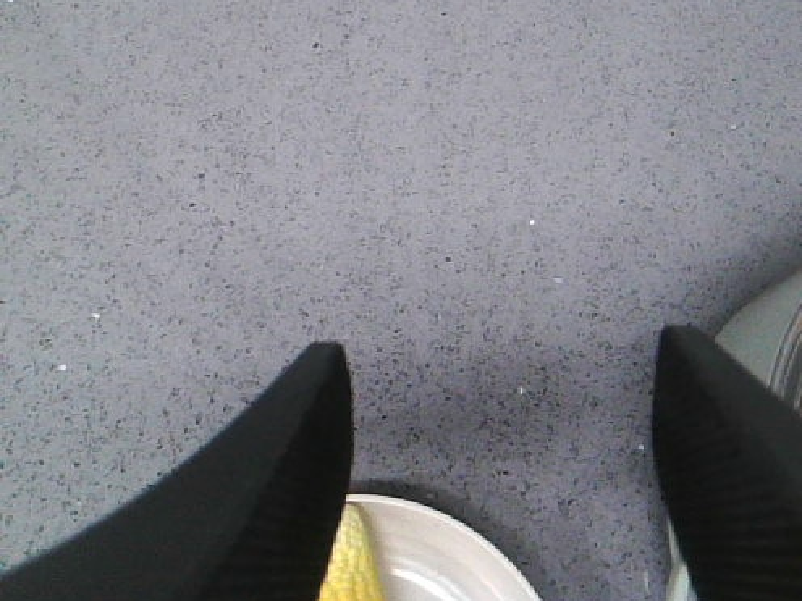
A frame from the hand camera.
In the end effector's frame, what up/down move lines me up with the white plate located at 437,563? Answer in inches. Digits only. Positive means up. -8.6
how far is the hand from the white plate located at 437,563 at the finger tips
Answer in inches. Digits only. 11.0
